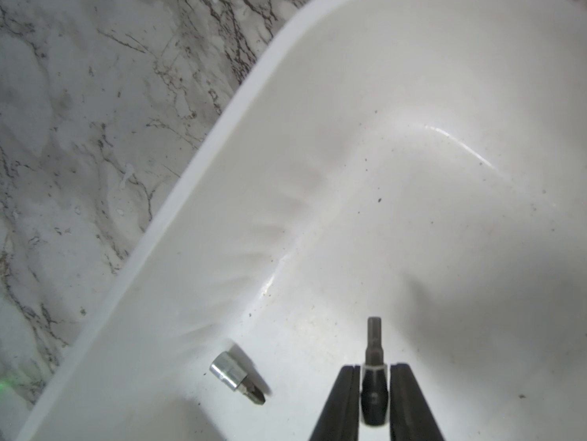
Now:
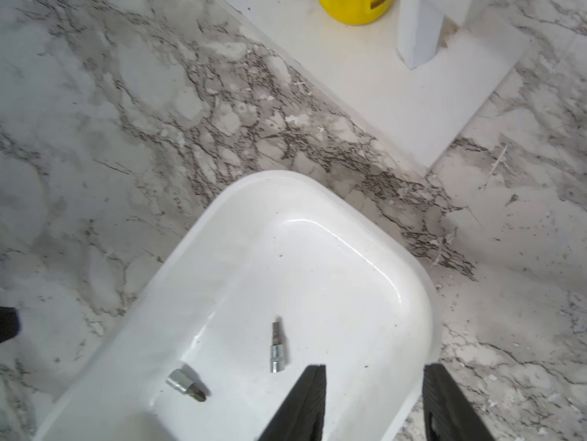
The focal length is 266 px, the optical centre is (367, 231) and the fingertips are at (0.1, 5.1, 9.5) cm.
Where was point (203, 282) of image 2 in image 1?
[251, 224]
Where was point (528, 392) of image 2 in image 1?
out of view
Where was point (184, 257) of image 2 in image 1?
[215, 167]
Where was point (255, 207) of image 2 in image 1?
[337, 86]
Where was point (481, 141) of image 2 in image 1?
out of view
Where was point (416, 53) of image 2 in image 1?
out of view
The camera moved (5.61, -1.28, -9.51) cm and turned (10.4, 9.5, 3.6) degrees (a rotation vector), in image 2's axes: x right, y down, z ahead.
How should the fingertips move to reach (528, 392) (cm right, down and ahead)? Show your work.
Same point in image 1: out of view, so can't triangulate
Estimated depth ≈ 20.3 cm
Right of the camera ≈ 12.3 cm
Down from the camera ≈ 11.5 cm
From the fingertips = (right, down, depth) - fingertips = (12.3, 11.5, 20.3) - (0.1, 5.1, 9.5) = (12.2, 6.4, 10.8) cm
Between the fingers? no
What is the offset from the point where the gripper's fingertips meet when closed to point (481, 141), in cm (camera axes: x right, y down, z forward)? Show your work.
Same point in image 1: out of view, so can't triangulate
Estimated depth ≈ 23.7 cm
Right of the camera ≈ 10.1 cm
Down from the camera ≈ -7.5 cm
From the fingertips = (right, down, depth) - fingertips = (10.1, -7.5, 23.7) - (0.1, 5.1, 9.5) = (10.0, -12.6, 14.2) cm
Between the fingers? no
